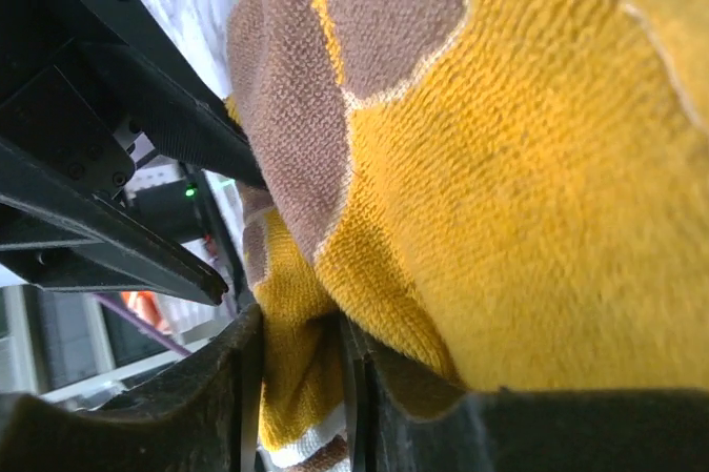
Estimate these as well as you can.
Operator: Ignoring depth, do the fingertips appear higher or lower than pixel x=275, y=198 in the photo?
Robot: In the photo, the fingertips appear lower than pixel x=275, y=198.
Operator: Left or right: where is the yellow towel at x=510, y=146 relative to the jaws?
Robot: My answer: right.
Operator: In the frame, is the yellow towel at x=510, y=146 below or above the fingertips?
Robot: The yellow towel at x=510, y=146 appears above the fingertips in the frame.
